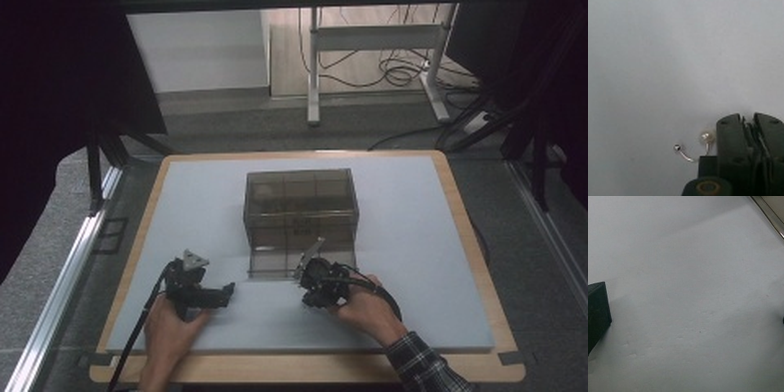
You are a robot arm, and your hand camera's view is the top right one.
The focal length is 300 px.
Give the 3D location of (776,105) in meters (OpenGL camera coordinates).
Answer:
(0.034, -0.003, -0.110)

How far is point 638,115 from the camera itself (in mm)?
120

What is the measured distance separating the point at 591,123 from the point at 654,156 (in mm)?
29

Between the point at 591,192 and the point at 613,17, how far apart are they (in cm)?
7.1

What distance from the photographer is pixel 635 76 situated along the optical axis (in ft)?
0.40

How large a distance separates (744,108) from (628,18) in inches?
2.35

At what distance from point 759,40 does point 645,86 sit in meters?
0.05

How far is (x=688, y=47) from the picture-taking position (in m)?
0.12

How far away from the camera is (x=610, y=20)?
0.425ft

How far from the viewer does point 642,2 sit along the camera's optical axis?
128 mm

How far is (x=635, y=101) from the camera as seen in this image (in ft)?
0.40

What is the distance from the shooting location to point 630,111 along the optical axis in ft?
0.40

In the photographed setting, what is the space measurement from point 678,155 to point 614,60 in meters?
0.05

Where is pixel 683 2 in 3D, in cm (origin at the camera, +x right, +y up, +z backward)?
(0.0, 3.8, -12.5)

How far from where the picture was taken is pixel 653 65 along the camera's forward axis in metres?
0.12

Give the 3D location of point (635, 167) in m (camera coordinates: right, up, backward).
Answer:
(-0.019, -0.027, -0.116)

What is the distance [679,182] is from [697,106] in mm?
30

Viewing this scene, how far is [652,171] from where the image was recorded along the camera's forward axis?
115 millimetres
